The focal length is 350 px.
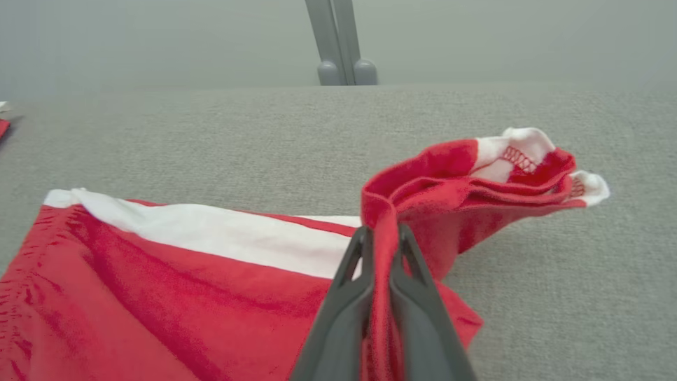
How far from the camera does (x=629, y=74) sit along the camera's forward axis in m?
0.51

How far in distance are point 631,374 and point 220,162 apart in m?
0.29

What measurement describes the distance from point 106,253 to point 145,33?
63.9 centimetres

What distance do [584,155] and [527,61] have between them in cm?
39.5

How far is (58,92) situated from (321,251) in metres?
1.00

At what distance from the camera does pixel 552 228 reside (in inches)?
7.67

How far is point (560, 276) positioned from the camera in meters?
0.17

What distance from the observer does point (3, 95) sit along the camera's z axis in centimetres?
93.7

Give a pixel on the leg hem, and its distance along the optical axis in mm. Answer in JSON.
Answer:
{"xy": [523, 166], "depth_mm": 122}

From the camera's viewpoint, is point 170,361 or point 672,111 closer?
point 170,361

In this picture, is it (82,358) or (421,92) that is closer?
(82,358)

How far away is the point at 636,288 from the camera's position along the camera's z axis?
0.537 ft

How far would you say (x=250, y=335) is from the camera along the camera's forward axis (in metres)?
0.17

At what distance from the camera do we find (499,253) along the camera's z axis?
0.19 metres

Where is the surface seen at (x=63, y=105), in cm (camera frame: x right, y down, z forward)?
(-32.1, -9.9, 43.0)

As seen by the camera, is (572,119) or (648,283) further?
(572,119)

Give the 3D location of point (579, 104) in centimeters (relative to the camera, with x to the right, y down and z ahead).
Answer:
(19.8, -7.1, 26.9)

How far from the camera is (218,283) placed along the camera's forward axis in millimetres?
181
